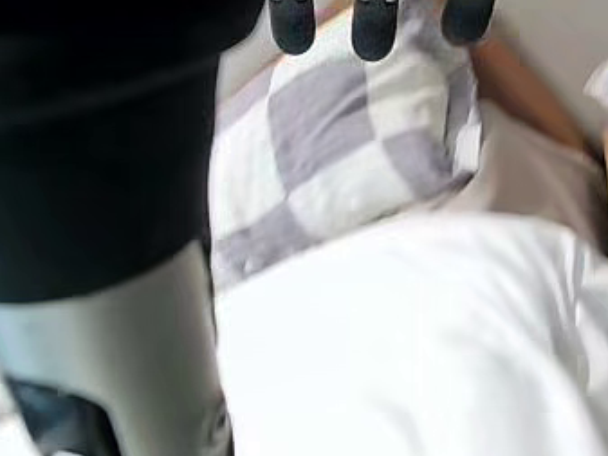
**Question:** which is deeper the spot at pixel (33, 103) or the spot at pixel (239, 260)
Return JSON.
**Answer:** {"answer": "spot at pixel (239, 260)"}

**Question:** which is deeper the spot at pixel (302, 15) or the spot at pixel (148, 170)
Return JSON.
**Answer:** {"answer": "spot at pixel (302, 15)"}

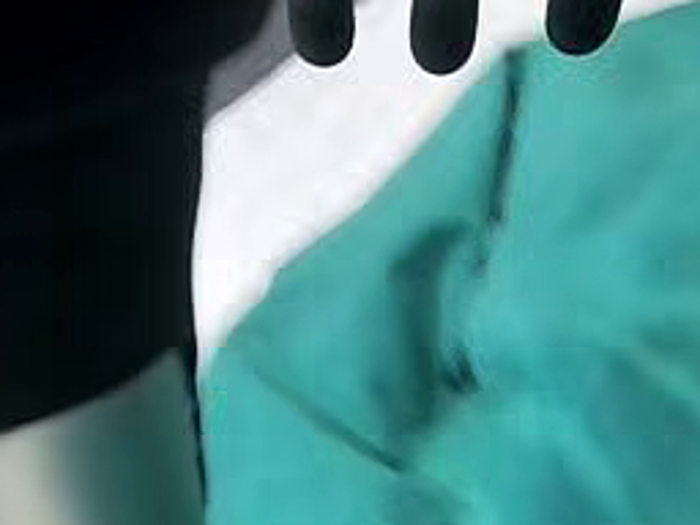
**Question:** which is deeper the spot at pixel (463, 23) or the spot at pixel (135, 351)
Return JSON.
**Answer:** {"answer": "spot at pixel (463, 23)"}

